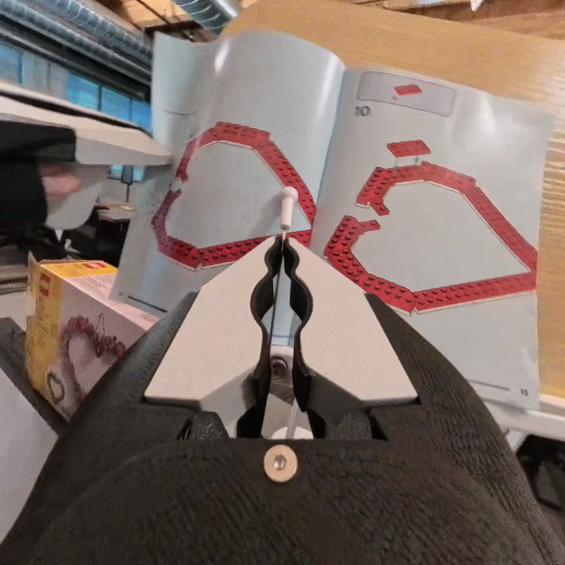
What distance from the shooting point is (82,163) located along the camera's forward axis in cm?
13.2

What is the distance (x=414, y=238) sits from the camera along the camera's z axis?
0.150m

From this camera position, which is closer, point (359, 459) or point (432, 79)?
point (359, 459)

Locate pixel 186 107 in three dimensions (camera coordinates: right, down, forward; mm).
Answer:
(-59, -108, 169)

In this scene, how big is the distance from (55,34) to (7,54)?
1.579m

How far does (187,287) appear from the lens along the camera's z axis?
159mm

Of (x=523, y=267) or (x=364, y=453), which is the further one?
(x=523, y=267)

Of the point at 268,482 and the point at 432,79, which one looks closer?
the point at 268,482

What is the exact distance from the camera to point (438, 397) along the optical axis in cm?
6.6

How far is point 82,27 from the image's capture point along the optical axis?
401.6 centimetres

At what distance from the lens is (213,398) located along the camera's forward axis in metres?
0.067

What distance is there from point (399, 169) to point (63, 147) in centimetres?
16.4

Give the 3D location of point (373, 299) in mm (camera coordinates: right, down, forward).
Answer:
(30, 5, 94)

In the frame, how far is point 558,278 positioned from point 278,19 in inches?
9.06

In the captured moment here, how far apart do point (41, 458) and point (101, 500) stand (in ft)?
0.969

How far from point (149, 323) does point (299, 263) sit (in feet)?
0.507

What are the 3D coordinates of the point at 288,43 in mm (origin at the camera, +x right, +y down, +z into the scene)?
(3, -137, 154)

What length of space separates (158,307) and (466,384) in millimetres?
149

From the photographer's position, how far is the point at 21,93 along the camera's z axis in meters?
0.135

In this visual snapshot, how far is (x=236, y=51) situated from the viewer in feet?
0.516

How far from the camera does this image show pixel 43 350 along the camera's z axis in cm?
30.1
